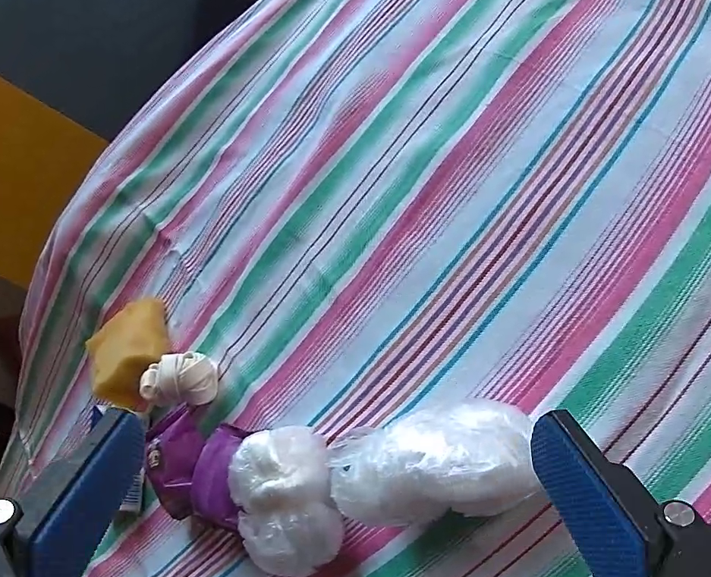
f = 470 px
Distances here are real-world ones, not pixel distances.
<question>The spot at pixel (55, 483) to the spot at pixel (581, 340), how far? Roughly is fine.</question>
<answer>approx. 16 centimetres</answer>
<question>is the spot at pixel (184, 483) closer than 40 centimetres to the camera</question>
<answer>yes</answer>
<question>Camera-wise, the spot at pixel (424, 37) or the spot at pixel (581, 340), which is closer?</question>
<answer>the spot at pixel (581, 340)</answer>
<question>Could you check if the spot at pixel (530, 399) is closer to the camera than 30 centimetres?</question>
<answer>yes</answer>
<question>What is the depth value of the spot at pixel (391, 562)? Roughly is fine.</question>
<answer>approx. 17 centimetres</answer>
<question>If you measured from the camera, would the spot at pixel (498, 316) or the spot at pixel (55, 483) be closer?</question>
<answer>the spot at pixel (55, 483)</answer>
